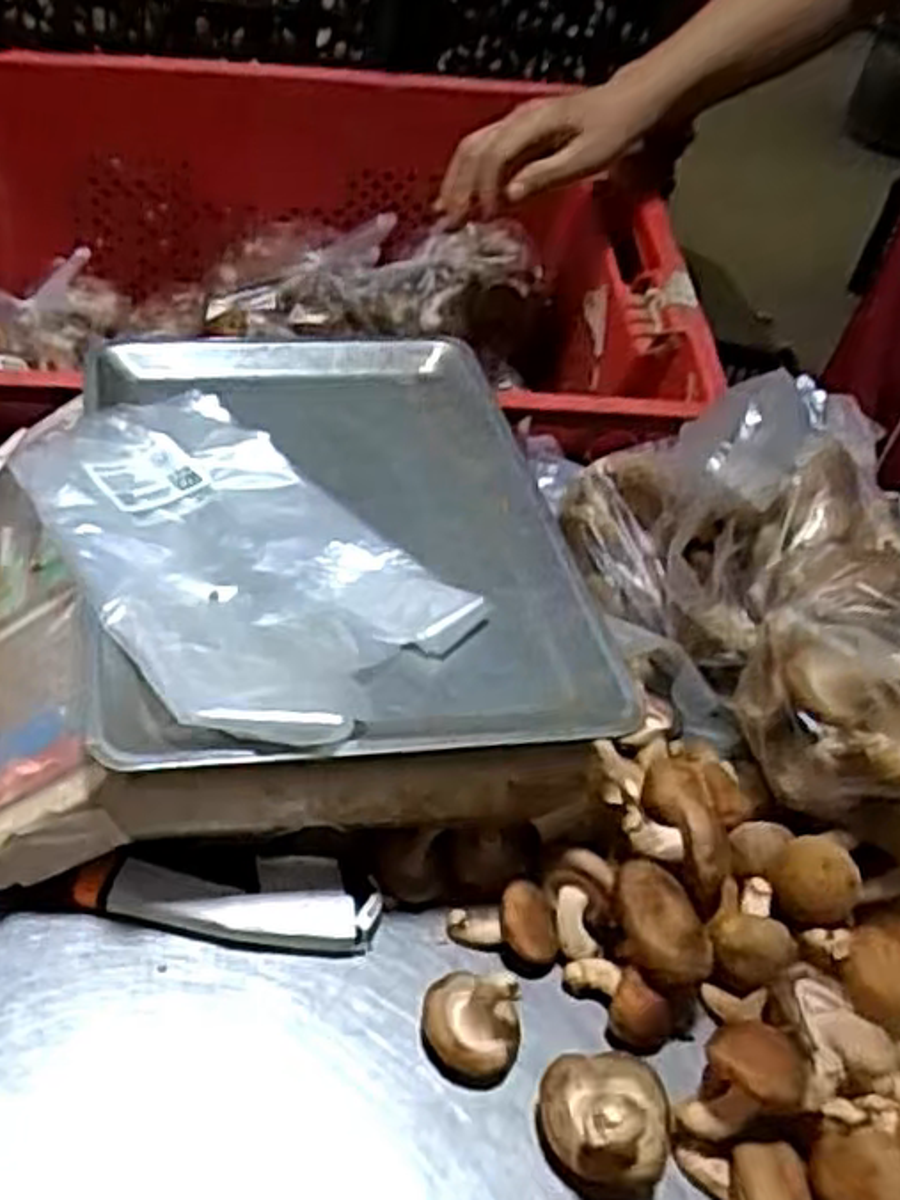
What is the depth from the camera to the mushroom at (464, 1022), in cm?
48.2
